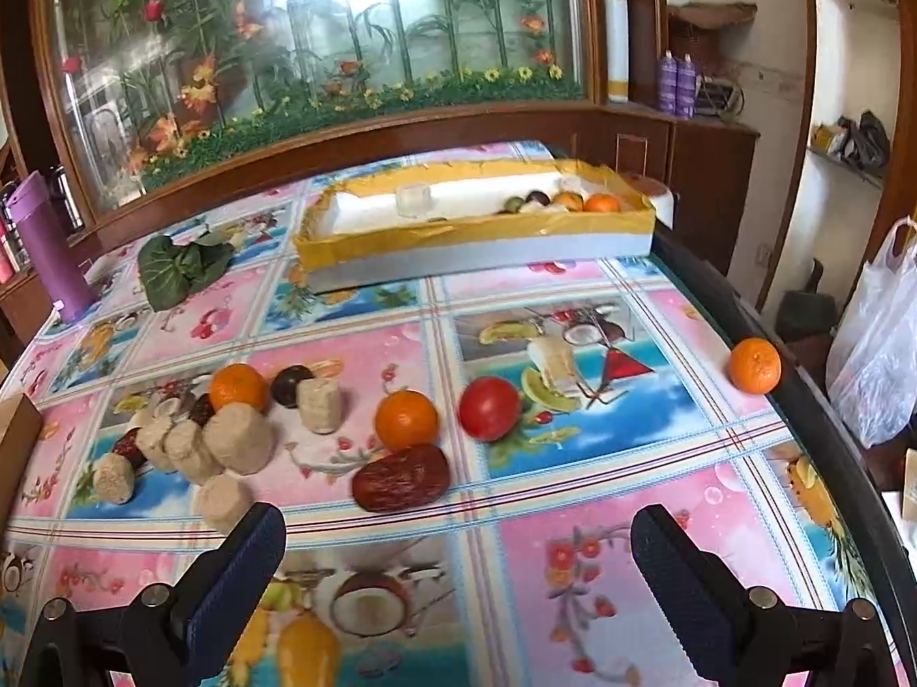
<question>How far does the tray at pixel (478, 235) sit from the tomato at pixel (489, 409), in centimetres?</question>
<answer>approx. 15.6 cm</answer>
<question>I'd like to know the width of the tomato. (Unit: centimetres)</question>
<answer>approx. 3.0 cm</answer>
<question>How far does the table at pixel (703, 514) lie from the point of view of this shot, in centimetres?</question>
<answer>approx. 16.1 cm</answer>
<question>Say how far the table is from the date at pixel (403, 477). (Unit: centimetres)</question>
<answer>approx. 13.7 cm</answer>
